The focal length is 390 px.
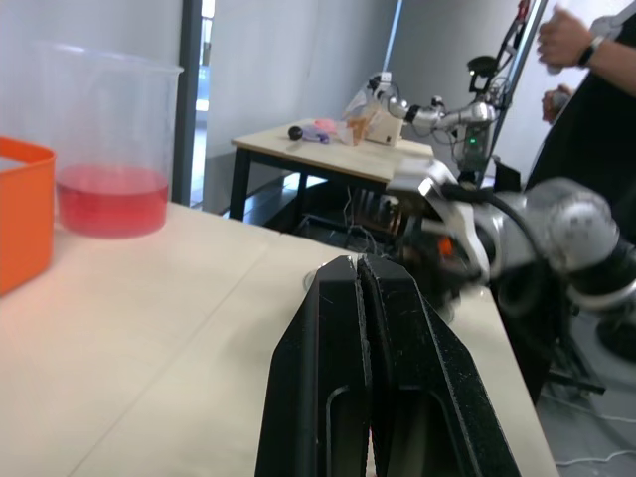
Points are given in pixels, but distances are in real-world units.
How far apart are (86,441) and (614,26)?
127.0cm

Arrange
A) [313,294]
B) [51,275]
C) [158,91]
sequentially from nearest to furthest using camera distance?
[313,294] → [51,275] → [158,91]

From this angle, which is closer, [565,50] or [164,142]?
[164,142]

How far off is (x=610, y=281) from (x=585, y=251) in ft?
0.139

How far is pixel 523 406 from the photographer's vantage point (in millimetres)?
402

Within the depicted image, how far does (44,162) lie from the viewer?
0.432 m

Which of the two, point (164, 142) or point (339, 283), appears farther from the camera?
point (164, 142)

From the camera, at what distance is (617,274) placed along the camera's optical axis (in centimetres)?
33.1

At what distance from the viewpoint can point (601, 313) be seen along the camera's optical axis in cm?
36.2

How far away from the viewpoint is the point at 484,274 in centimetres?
30.4

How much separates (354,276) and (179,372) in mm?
360

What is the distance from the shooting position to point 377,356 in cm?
6.3

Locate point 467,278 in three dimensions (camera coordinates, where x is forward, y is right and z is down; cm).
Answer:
(30.3, 11.5, 3.2)

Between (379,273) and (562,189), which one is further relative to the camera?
(562,189)

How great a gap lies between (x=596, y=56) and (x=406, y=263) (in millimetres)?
858

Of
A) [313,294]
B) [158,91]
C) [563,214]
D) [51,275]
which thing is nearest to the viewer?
[313,294]

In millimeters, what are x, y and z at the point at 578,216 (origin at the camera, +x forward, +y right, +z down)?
(312, 209, -17)

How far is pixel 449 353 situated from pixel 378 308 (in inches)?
0.54

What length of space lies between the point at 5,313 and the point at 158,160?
11.94 inches

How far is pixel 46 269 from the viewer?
488 millimetres

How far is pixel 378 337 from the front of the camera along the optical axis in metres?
0.065

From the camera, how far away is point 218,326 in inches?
18.07

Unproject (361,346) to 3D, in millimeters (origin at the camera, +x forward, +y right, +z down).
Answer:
(63, 7, 18)
